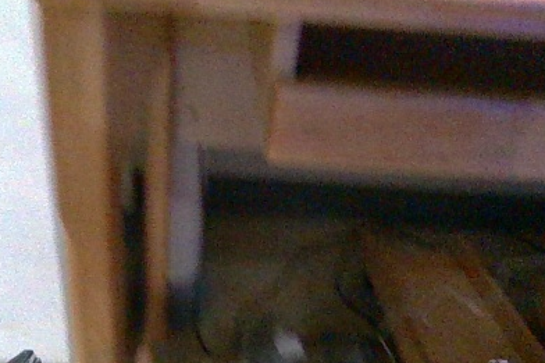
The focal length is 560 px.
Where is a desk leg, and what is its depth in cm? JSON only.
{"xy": [84, 153], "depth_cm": 36.0}
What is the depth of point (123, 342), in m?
0.480
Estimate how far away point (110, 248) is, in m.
0.408
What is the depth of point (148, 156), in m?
0.871
